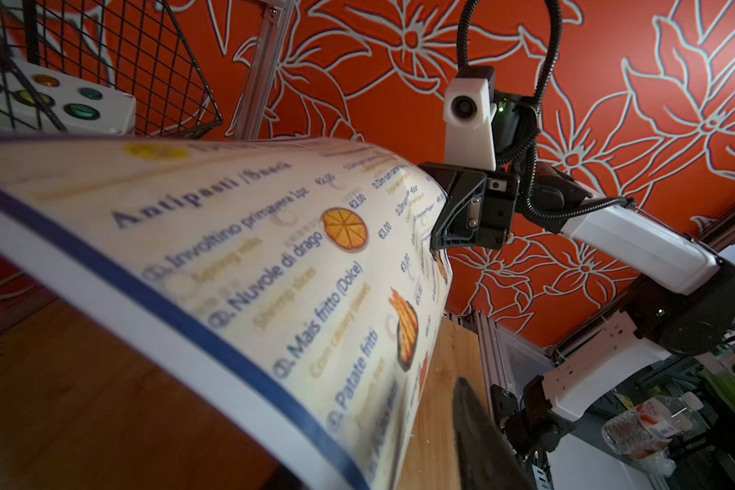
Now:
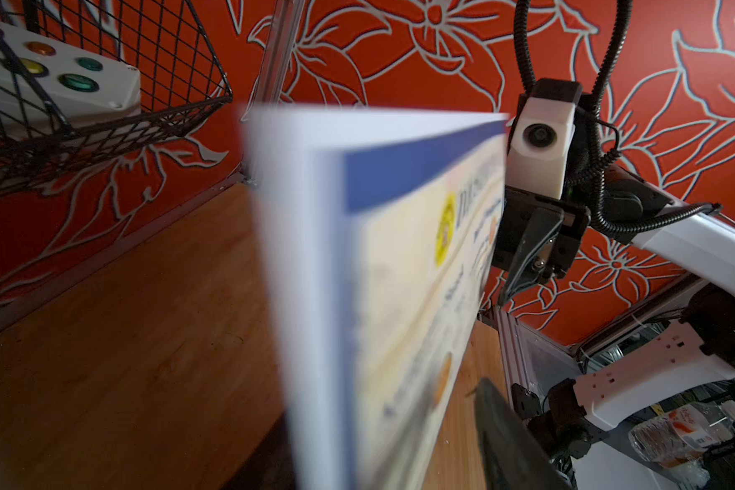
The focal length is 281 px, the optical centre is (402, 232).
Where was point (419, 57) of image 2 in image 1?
[398, 77]
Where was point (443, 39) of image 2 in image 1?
[419, 62]
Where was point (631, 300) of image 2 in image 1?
[600, 302]
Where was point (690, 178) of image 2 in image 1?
[645, 189]
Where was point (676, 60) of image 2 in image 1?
[626, 84]
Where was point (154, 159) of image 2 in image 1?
hidden
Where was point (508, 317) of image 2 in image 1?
[488, 321]
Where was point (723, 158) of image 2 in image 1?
[672, 171]
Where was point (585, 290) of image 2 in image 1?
[558, 293]
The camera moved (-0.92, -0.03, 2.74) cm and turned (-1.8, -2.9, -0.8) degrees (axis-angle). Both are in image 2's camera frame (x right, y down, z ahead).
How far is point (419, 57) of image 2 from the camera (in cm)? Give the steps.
Match in image 1: (398, 77)
Lens distortion: small, but non-square pixels can throw off triangulation
Estimated depth: about 53.2 cm
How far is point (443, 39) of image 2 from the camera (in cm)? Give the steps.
Match in image 1: (419, 62)
Lens distortion: small, but non-square pixels can throw off triangulation
Estimated depth: about 51.2 cm
